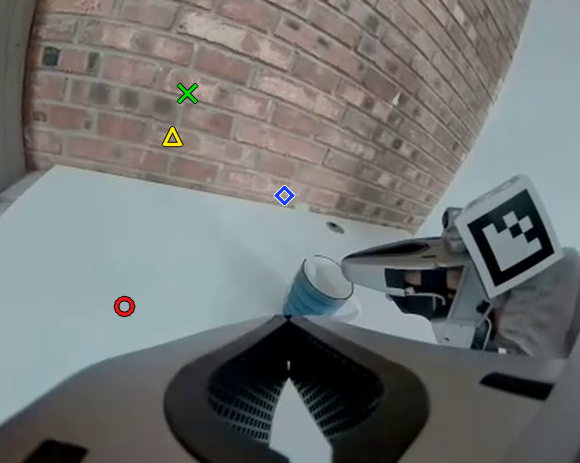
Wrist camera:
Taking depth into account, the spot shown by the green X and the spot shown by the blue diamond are 34.1 centimetres apart.
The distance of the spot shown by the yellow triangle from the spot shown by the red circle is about 33.6 centimetres.
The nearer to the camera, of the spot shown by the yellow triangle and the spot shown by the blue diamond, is the spot shown by the yellow triangle.
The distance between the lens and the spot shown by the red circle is 22.4 centimetres.
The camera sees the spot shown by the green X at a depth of 34.7 centimetres.
